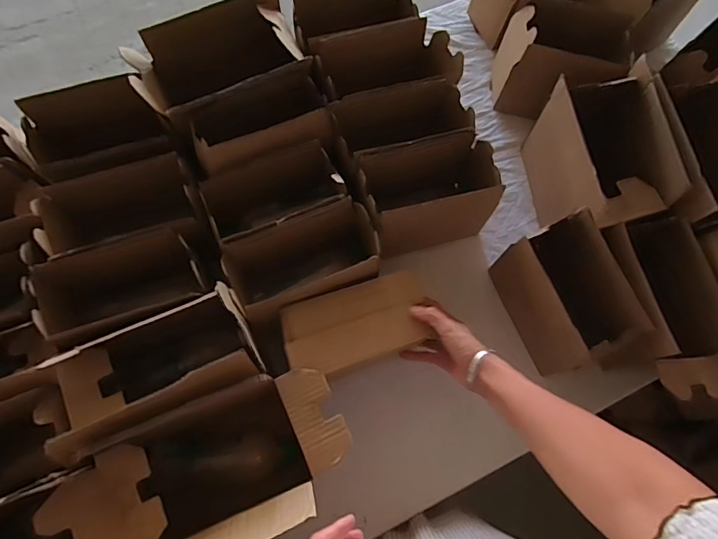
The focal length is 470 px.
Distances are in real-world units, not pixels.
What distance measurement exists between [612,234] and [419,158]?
29.4cm

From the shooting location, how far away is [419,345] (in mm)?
723

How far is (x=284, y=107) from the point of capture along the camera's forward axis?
697 mm

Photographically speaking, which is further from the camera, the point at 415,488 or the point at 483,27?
the point at 483,27

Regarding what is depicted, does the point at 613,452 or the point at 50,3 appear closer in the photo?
the point at 613,452

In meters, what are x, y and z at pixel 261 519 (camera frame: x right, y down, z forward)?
(-0.109, 0.280, 0.539)

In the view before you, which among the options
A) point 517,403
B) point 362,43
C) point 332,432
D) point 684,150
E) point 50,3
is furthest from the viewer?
point 50,3

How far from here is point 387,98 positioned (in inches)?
27.81

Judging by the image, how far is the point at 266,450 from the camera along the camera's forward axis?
70.9 centimetres

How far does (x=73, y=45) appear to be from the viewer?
6.096ft

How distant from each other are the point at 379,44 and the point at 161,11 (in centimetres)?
159.5

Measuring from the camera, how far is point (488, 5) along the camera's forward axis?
2.938 feet

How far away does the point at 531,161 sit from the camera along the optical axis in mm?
855

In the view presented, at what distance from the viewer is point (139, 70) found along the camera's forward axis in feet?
2.281

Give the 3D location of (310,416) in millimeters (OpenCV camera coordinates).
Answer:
(-60, 181, 586)

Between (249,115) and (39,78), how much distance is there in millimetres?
1605

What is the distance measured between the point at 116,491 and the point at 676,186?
83.7 centimetres

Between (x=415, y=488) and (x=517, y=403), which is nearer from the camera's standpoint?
(x=517, y=403)

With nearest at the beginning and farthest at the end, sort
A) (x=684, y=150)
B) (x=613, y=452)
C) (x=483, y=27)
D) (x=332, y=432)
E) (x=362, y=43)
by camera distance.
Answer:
(x=613, y=452) → (x=332, y=432) → (x=684, y=150) → (x=362, y=43) → (x=483, y=27)

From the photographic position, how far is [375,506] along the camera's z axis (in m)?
0.701

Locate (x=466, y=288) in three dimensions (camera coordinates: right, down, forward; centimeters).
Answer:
(18.9, 3.3, 81.6)

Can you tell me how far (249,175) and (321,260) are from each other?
6.96 inches

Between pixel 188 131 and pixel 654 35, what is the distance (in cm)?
100.2
